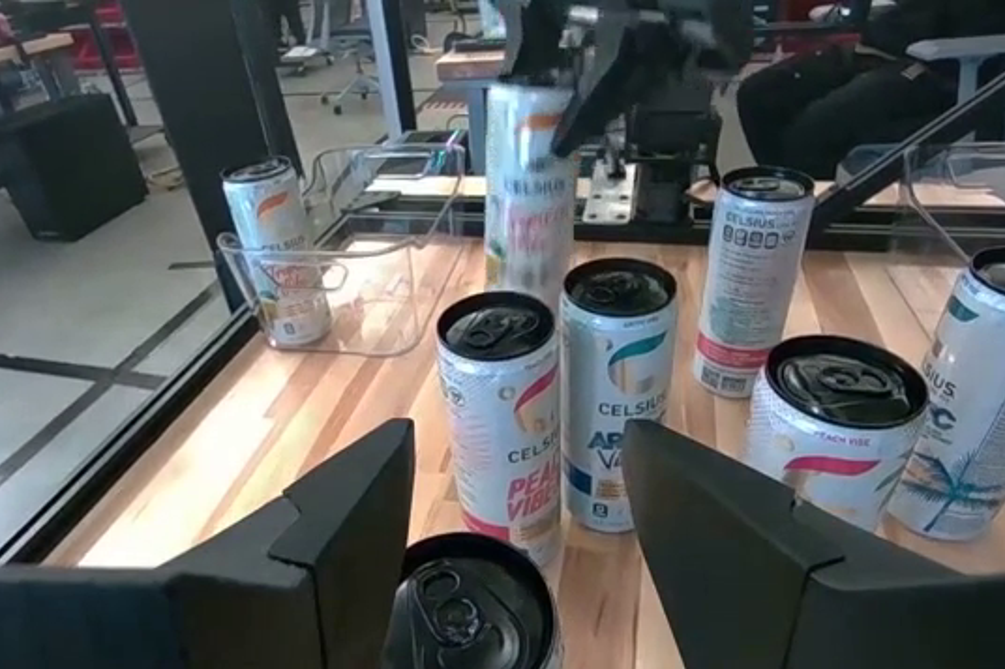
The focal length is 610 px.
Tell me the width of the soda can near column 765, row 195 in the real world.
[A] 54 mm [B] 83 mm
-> A
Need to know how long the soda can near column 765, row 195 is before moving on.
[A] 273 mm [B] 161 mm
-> B
